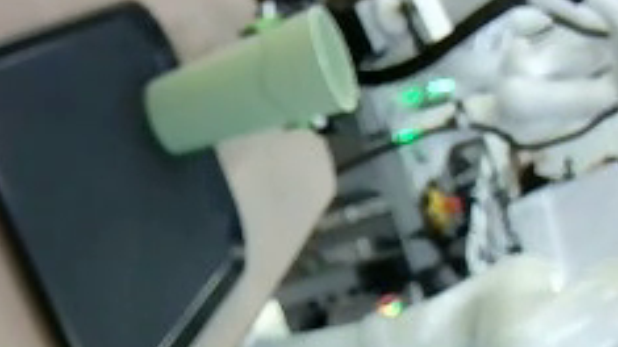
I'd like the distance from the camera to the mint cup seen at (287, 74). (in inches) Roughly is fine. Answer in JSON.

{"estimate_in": 29}

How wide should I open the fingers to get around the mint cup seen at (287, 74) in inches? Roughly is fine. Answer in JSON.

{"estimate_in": 3}

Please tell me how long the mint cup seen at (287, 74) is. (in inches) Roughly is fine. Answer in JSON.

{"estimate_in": 7}

